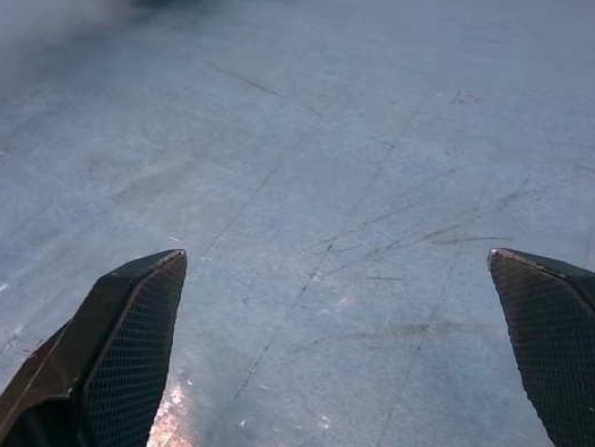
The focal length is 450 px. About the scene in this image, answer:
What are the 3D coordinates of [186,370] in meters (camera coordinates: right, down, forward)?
(-0.034, 0.045, 0.137)

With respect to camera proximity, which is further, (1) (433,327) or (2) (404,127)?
(2) (404,127)

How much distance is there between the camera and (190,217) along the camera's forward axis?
180 millimetres

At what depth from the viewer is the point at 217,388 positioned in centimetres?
13.2

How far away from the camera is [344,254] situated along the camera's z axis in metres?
0.164

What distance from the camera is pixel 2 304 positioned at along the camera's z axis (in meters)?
0.151

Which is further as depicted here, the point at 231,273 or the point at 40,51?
the point at 40,51

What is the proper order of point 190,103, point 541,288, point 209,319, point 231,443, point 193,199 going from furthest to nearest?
point 190,103 → point 193,199 → point 209,319 → point 231,443 → point 541,288

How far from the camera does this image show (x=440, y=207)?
17.7 cm

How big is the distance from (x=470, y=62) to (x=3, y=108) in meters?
0.261

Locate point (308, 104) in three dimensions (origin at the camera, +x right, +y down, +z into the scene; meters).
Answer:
(0.006, -0.062, 0.230)

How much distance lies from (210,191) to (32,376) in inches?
5.22

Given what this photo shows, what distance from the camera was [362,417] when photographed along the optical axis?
125mm

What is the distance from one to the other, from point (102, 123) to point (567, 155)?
22.2 cm

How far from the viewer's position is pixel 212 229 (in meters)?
0.176

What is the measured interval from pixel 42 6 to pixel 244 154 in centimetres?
25.5

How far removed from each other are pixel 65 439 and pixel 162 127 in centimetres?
18.4

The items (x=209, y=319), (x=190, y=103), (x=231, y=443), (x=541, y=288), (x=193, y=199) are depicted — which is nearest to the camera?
(x=541, y=288)

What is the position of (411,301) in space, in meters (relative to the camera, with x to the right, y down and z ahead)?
(0.038, 0.026, 0.149)

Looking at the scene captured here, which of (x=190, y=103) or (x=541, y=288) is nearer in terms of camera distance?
(x=541, y=288)

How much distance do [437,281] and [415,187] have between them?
0.047m

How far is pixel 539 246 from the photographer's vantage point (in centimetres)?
16.2

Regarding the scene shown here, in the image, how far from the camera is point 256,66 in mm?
259
